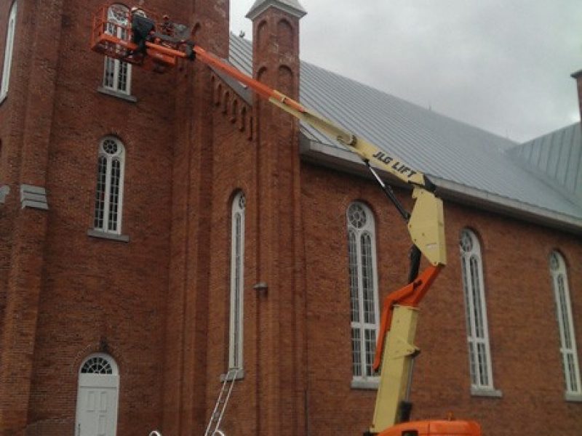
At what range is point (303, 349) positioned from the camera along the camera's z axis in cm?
1521

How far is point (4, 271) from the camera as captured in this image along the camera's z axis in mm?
16531

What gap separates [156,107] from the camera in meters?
20.0

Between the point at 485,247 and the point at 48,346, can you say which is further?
the point at 485,247

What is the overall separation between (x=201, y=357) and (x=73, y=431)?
3250 millimetres

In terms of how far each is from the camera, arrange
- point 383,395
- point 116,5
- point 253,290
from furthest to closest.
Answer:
point 116,5 → point 253,290 → point 383,395

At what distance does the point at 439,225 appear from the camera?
1209 cm

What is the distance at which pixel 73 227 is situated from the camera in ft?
57.7

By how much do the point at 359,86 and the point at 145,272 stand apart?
1223 centimetres

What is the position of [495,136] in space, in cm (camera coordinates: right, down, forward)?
(900, -361, 3231)

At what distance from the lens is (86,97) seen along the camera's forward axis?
1884 cm

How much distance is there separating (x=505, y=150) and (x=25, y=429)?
2181cm

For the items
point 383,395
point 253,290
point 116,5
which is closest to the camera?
point 383,395

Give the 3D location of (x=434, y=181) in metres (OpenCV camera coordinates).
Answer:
(3.72, -0.95, 18.95)

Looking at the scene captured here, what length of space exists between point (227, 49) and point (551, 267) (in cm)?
1213

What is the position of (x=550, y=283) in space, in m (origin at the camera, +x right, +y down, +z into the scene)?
(7.97, 2.02, 22.50)

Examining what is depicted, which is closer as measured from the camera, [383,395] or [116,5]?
[383,395]

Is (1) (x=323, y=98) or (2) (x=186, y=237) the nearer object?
(2) (x=186, y=237)

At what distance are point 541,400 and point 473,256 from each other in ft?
14.7

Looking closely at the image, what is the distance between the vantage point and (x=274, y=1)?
56.0 ft

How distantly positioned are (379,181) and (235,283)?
4.88 meters

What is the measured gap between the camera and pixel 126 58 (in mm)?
18109

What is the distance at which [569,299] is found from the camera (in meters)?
23.2
